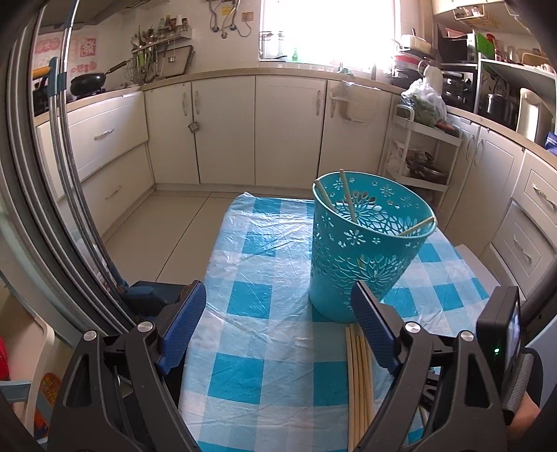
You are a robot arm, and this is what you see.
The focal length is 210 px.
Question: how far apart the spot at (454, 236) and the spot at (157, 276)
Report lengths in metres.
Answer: About 1.481 m apart.

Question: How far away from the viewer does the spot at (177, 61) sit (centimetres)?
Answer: 113.6 cm from the camera.

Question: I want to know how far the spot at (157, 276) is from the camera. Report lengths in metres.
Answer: I'd estimate 0.822 m.

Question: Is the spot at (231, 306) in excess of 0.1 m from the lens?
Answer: Yes

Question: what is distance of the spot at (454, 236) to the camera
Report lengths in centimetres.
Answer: It's about 85.1 cm away.

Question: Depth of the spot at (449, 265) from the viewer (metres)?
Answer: Approximately 0.321 m.

